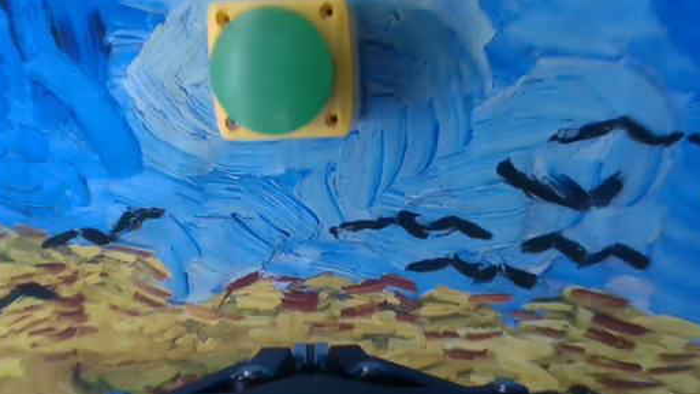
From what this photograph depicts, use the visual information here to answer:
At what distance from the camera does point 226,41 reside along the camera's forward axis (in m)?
0.281

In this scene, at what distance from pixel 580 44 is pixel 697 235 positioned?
5.06 inches

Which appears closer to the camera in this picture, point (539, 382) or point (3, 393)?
point (539, 382)

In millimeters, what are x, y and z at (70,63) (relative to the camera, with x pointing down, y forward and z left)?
(-83, 377, 174)

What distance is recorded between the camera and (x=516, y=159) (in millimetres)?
362

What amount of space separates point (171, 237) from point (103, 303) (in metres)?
0.071

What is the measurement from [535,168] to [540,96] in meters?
0.042

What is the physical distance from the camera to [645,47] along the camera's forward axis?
340mm

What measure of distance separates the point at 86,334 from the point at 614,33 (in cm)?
38.2

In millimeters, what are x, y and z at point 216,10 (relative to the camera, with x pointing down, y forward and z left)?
(-91, 297, 65)

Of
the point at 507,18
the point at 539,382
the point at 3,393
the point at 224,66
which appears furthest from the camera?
the point at 3,393

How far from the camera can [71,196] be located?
15.73 inches

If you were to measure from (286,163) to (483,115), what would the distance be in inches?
4.73

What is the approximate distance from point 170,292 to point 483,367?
208 mm

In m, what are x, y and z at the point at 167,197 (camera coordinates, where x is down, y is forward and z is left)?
(0.000, 0.392, 0.117)

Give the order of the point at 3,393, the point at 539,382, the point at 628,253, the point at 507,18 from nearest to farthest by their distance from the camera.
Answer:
the point at 507,18 < the point at 628,253 < the point at 539,382 < the point at 3,393

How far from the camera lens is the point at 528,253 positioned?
0.375 m

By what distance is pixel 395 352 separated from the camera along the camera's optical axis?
39.9cm

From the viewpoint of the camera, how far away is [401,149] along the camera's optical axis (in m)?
0.368

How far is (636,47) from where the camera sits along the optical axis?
0.340 m

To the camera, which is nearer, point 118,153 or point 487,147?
point 487,147

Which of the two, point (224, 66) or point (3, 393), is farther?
point (3, 393)

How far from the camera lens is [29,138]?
0.393m
